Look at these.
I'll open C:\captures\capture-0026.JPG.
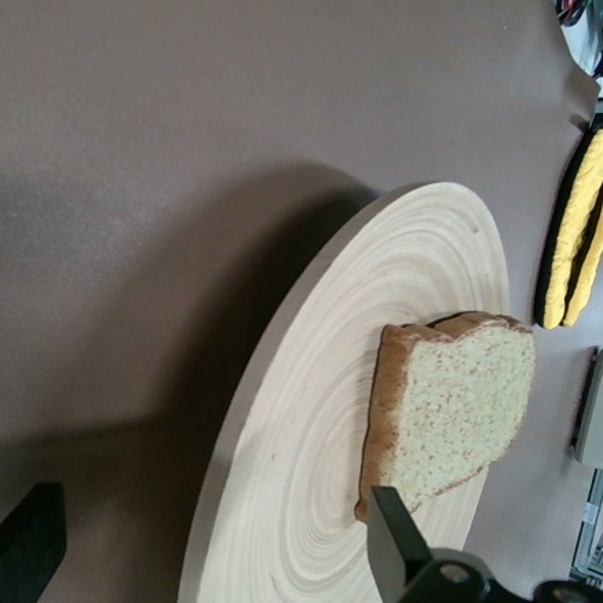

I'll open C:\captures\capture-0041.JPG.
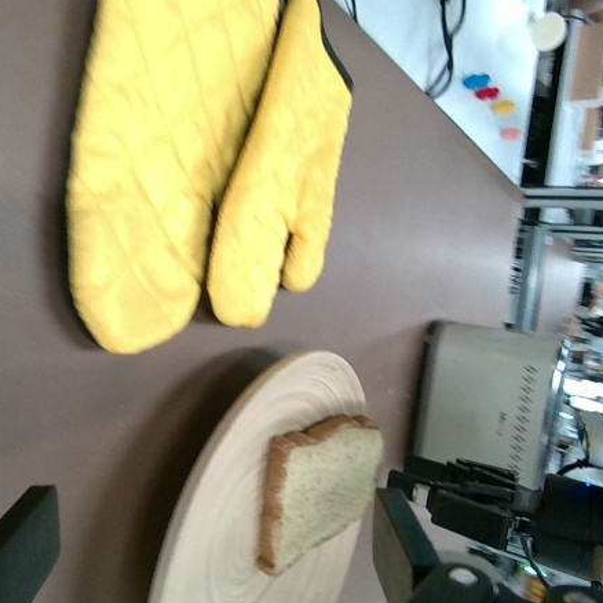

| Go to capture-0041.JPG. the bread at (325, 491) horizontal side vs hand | Right. |
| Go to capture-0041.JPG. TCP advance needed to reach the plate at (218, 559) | 209 millimeters. |
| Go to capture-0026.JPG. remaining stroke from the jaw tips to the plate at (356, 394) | 119 millimeters. |
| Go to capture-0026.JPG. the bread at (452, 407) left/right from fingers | Right 130 millimeters. |
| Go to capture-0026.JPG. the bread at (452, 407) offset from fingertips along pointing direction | 152 millimeters. |
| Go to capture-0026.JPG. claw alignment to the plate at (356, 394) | Right 67 millimeters, up 11 millimeters. |
